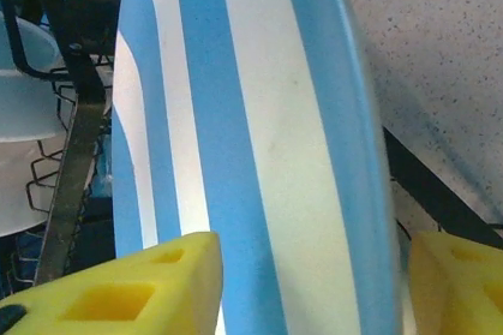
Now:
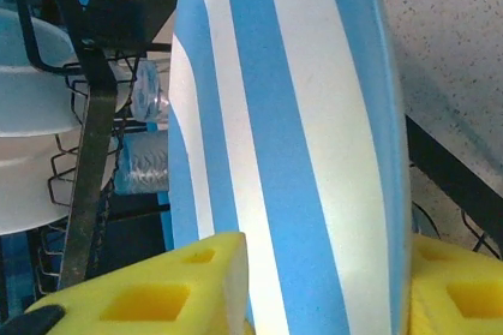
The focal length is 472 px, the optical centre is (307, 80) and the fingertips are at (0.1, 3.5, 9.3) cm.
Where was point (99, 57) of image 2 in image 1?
[86, 62]
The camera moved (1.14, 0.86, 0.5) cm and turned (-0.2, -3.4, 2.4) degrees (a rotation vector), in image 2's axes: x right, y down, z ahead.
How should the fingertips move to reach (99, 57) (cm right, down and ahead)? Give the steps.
Same point in image 1: (86, 62)
Lens distortion: small
Without the rotation = (86, 62) rotated by (0.2, 3.4, -2.4) degrees = (119, 69)
Disparity in x = 119 - 99 = 20 px
Pixels from centre = 119 - 307 = -188 px
Depth = (focal length * move right - pixels from centre * move ahead) / disparity = (472 * 1.14 - (-188) * 0.5) / 20 = (538.08 - (-94)) / 20 = 632.08 / 20 = 31.6 cm
Right of the camera ≈ -14.1 cm
Down from the camera ≈ -1.6 cm
Offset = (right, down, depth) - fingertips = (-14.1, -1.6, 31.6) - (0.1, 3.5, 9.3) = (-14.2, -5.1, 22.3) cm
Is that point where the fingertips would close? no
